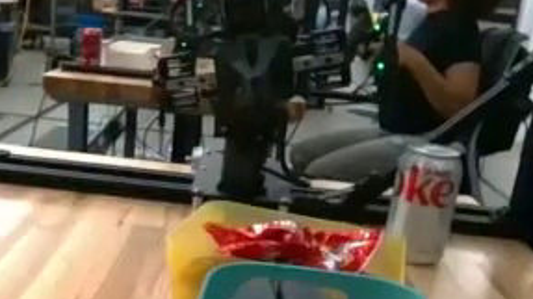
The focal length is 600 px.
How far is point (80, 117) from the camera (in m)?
1.888
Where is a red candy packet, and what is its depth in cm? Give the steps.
Location: (285, 242)
Opposite edges: (213, 236), (374, 252)
Size in the image = √((374 − 213)² + (252 − 236)²) = 162 px
Real size ≈ 14.0 cm
Distance = focal length × real size / size in the image = 600 × 14.0 / 162 = 51.9 cm
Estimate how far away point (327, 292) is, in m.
0.414
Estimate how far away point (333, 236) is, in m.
0.537
